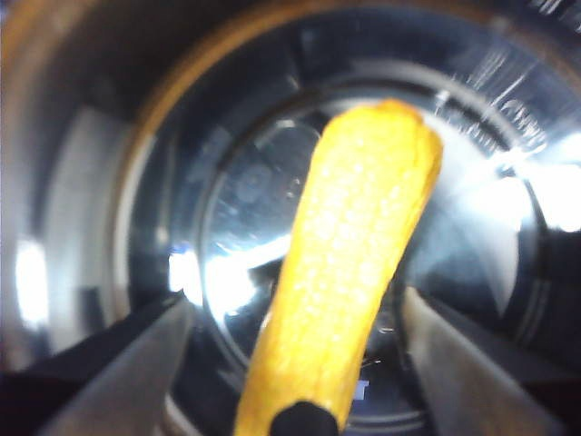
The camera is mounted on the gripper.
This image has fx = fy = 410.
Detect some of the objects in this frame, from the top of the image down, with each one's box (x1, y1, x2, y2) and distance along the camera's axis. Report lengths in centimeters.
- shiny metal pot: [2, 0, 581, 435], 14.1 cm
- yellow corn cob: [234, 100, 442, 436], 10.6 cm

